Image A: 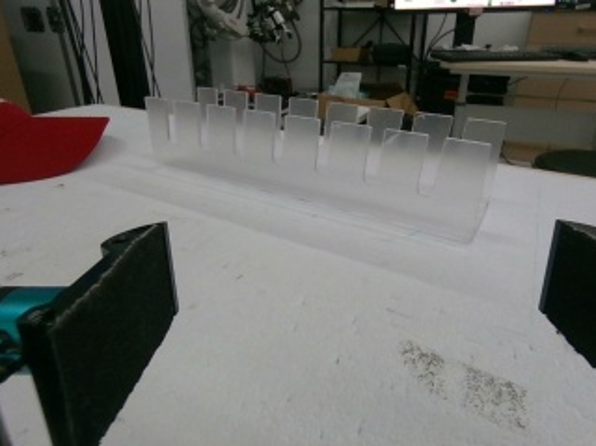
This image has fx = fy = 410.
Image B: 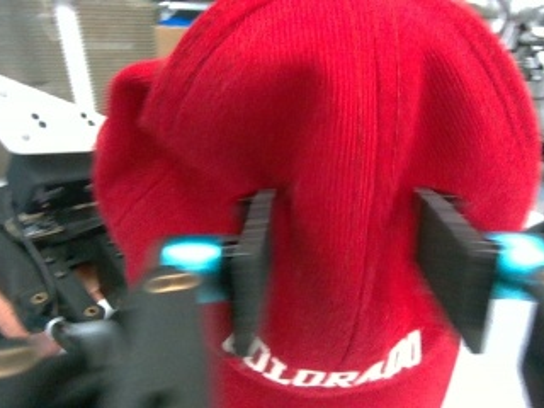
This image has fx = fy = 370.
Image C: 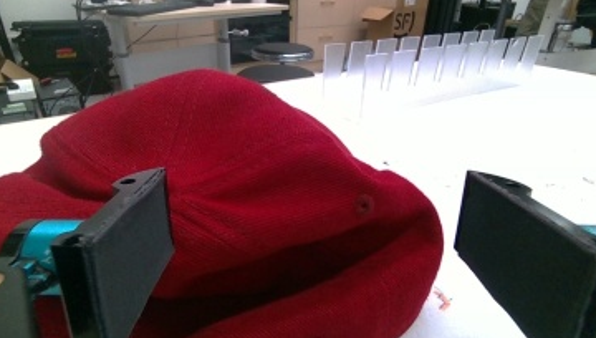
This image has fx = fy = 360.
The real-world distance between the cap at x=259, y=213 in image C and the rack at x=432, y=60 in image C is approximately thirty-four centimetres.
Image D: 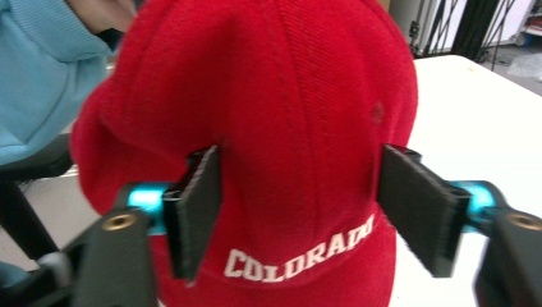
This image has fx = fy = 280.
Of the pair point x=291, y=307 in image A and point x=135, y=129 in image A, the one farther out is point x=135, y=129 in image A.
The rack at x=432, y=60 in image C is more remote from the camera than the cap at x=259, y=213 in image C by twenty-seven centimetres.
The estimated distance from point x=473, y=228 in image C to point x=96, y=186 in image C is twelve centimetres.
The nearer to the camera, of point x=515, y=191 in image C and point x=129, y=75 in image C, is point x=515, y=191 in image C.
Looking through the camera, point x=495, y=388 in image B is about twenty-nine centimetres away.
